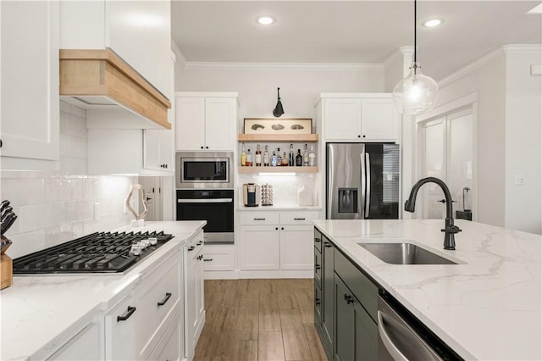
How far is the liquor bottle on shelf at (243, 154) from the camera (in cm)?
460.2
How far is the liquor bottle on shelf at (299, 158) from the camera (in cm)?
467.6
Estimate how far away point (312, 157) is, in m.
4.629
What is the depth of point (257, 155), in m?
4.629
